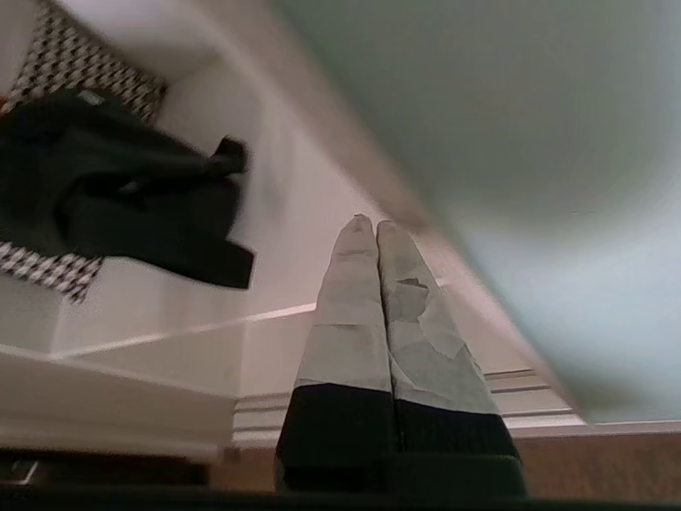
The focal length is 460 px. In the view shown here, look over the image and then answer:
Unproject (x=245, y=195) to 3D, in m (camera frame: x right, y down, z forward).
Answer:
(-0.125, -0.078, 0.596)

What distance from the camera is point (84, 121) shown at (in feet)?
1.730

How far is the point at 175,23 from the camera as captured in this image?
2.275 feet

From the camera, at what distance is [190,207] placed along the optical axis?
0.512 m

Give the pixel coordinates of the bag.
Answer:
(108, 206)

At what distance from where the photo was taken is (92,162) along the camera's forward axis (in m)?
0.426

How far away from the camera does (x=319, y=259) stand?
490mm

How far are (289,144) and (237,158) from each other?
0.234 ft

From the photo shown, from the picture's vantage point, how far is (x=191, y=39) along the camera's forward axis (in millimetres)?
722

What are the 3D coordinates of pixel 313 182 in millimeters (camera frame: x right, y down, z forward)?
(-32, -87, 539)

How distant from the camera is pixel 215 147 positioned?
0.671 m

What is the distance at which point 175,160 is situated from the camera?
49.8 cm
